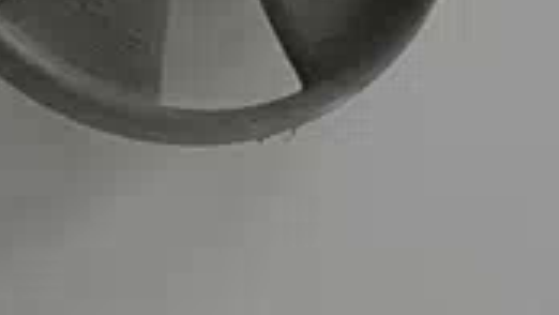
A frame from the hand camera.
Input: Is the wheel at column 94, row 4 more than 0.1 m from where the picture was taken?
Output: Yes
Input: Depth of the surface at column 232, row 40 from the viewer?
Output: Roughly 0.422 m
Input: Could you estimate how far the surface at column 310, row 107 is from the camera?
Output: Roughly 0.326 m
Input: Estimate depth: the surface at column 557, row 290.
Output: Roughly 0.469 m
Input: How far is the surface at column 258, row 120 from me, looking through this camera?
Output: Roughly 0.316 m
